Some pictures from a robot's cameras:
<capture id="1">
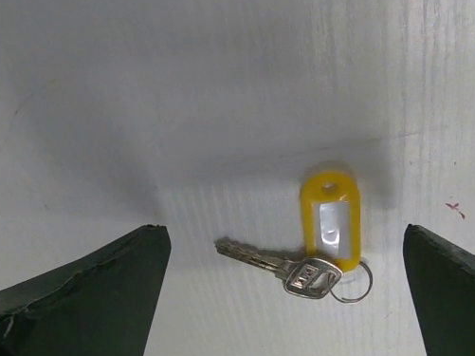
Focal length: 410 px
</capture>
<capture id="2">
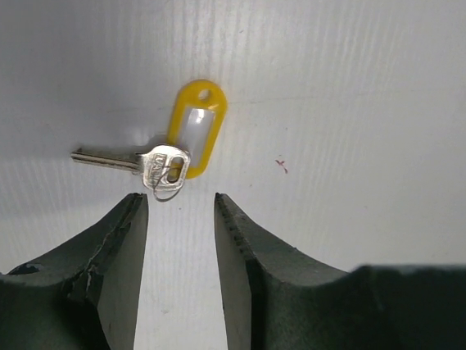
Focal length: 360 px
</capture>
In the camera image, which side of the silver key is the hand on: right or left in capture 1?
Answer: left
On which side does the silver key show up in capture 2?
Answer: left
